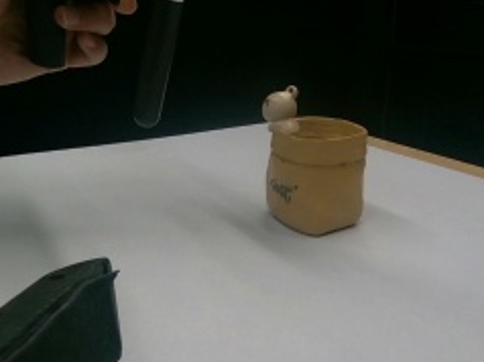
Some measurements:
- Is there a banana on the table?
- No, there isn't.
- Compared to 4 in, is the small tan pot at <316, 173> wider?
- No.
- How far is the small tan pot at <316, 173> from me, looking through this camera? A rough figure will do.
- 13 in.
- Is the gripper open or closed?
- It looks open.
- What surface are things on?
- A white tabletop.
